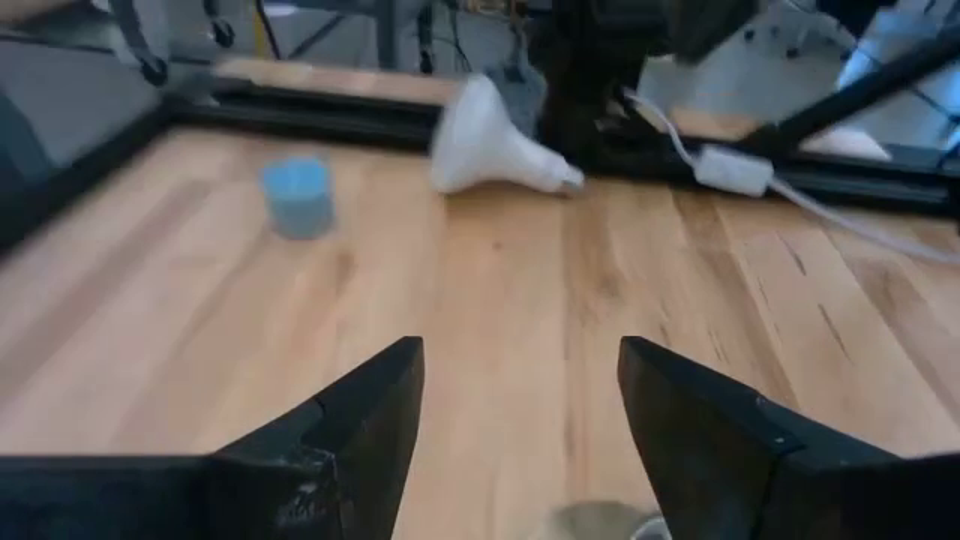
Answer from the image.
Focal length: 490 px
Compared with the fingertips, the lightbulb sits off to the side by 0.8 centimeters left.
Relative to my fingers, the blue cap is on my left.
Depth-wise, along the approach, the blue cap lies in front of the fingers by 23.4 centimeters.
